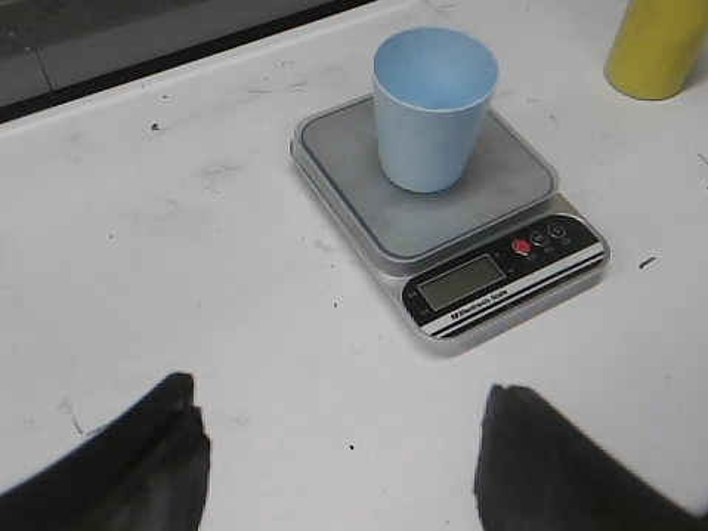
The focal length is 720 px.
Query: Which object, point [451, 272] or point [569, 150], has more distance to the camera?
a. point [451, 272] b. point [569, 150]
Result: b
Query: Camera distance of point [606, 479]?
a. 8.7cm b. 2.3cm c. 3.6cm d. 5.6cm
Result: a
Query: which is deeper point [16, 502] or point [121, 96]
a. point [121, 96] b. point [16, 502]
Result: a
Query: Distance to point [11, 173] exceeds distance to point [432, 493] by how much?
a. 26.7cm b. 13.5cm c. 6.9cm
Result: b
